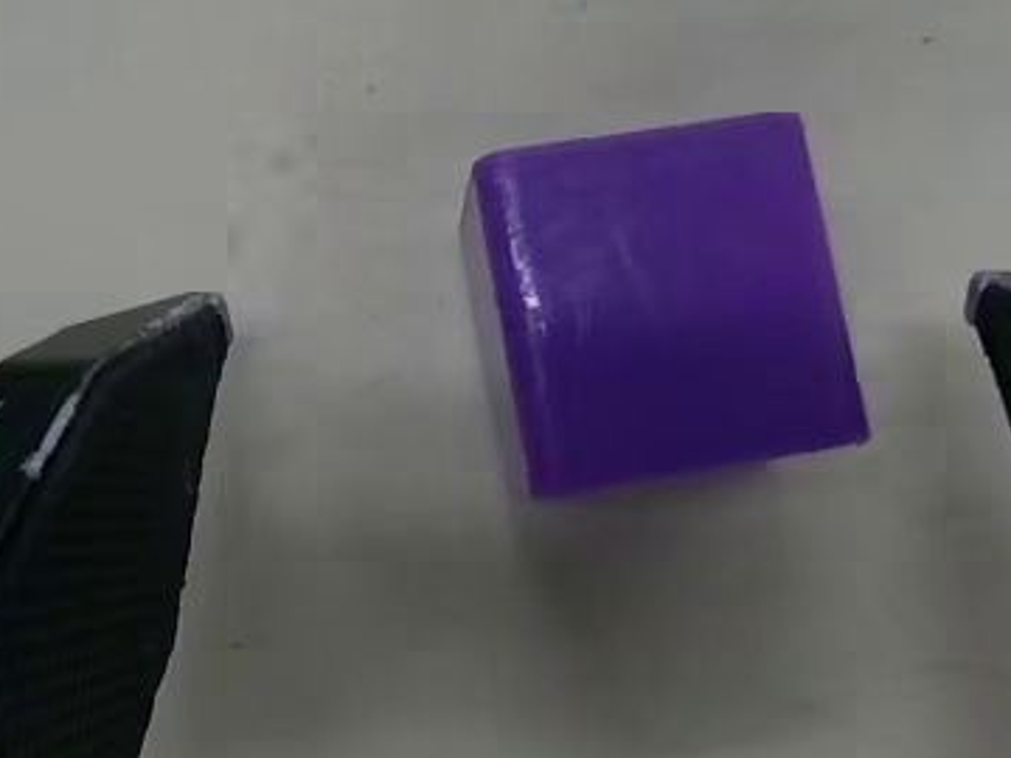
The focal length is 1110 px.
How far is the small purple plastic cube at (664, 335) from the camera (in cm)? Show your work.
Physical span ≈ 2.9 cm
Edges: (624, 132), (693, 479)
Span in pixels = sqrt((693 - 624)^2 + (479 - 132)^2) = 354 px
Depth = focal length * physical span / span in pixels = 1110 * 2.9 / 354 = 9.1 cm
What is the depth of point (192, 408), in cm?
9.3
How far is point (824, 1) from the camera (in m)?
0.121
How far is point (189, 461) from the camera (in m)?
0.093
